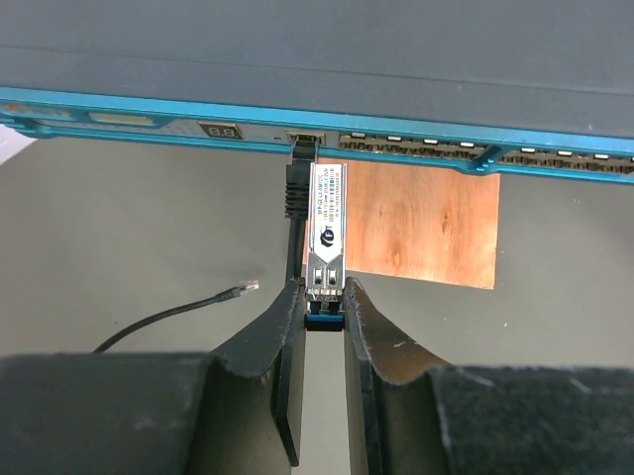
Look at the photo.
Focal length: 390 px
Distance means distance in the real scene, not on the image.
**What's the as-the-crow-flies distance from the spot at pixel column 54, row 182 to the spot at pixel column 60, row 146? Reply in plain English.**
Looks like 4.4 centimeters.

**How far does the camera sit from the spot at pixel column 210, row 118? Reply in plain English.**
Its depth is about 13.9 centimeters.

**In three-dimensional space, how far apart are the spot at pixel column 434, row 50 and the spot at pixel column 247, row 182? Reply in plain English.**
Straight line: 32.8 centimeters.

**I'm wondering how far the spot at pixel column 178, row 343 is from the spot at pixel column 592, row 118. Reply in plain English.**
approx 40.2 centimeters

